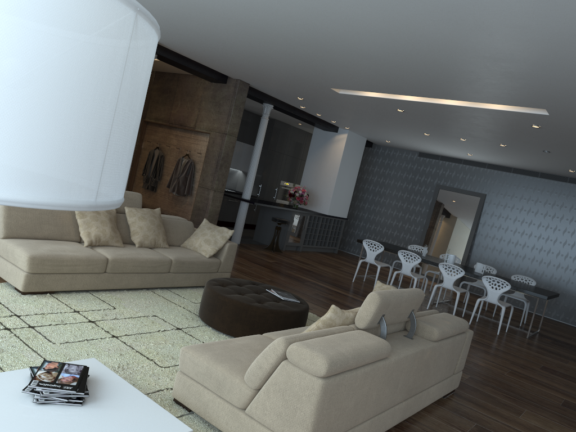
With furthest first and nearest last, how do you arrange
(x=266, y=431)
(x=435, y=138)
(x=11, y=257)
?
(x=435, y=138) → (x=11, y=257) → (x=266, y=431)

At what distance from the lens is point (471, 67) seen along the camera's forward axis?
4.89m

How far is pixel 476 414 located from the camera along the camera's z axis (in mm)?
4098

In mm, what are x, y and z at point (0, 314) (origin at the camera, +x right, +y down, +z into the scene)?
(-2142, 732, 3721)

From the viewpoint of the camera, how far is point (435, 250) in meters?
12.0

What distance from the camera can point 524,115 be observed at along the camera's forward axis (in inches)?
246

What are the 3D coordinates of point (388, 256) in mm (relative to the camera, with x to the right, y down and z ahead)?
(2594, 1048, 12815)

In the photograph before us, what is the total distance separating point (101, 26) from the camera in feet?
2.58

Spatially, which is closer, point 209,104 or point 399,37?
point 399,37

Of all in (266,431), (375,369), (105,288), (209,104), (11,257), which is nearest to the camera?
(266,431)

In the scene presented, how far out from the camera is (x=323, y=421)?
8.23 feet

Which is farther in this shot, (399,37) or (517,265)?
(517,265)

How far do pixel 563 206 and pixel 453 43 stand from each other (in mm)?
7761

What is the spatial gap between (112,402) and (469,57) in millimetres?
4089

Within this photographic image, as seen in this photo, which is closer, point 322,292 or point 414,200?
point 322,292

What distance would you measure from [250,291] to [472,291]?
26.7 ft

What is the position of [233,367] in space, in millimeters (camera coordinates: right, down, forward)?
(-313, 863, 2850)

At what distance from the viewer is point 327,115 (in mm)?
10223

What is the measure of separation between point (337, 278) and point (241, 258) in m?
1.77

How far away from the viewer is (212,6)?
195 inches

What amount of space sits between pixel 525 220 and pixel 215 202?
6.87m

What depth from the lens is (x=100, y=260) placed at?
186 inches

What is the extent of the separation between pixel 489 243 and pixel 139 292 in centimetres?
878
